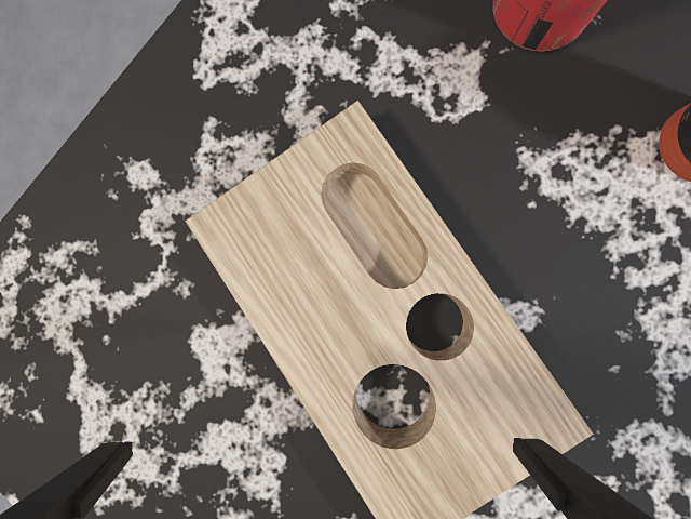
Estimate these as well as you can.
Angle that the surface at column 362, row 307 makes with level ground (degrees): 0
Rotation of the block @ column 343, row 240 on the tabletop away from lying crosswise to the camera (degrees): 56
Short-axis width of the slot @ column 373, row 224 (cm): 3.2
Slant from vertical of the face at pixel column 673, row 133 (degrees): 1
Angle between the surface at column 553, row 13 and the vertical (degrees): 0
